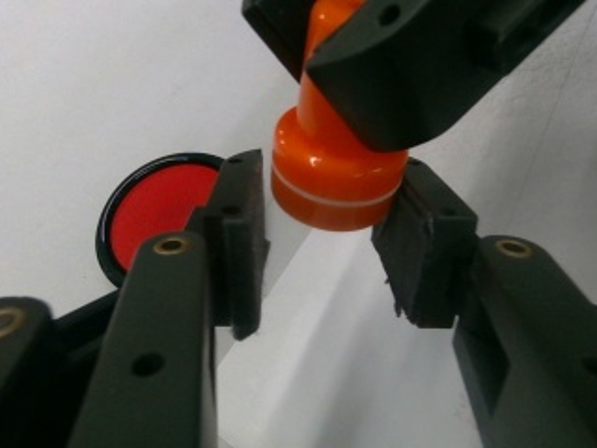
Relative to the camera, the spot at (191, 426) sits at a depth of 41mm.
Along the camera's viewing axis, the spot at (553, 79) is 193mm out.
Relative to the camera, the spot at (411, 224) sits at a depth of 84mm.
From the camera, the spot at (206, 62) is more distant than the spot at (318, 308) by 79mm.
The camera is separated from the spot at (97, 161) by 206mm.
From where the picture was taken, the spot at (420, 368) is about 139mm away.
